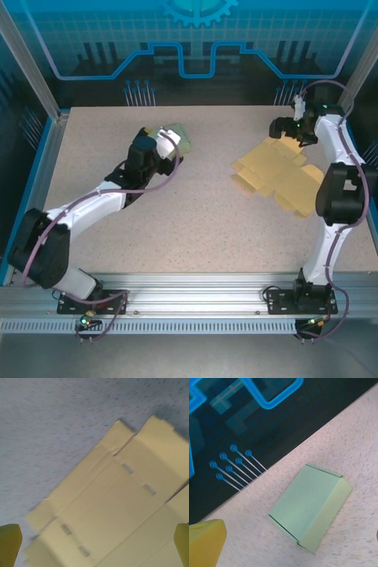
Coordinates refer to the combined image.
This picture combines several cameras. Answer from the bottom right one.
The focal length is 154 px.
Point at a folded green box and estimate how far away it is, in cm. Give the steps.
Position in the image: (310, 505)
Edge pixels: (289, 536), (328, 470)
Span in pixels = √((328 - 289)² + (536 - 470)²) = 77 px
True span ≈ 15.0 cm
Depth = focal length × true span / span in pixels = 154 × 15.0 / 77 = 30.0 cm
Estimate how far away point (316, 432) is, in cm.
48.4
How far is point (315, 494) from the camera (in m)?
0.30
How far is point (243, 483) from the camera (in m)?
0.49
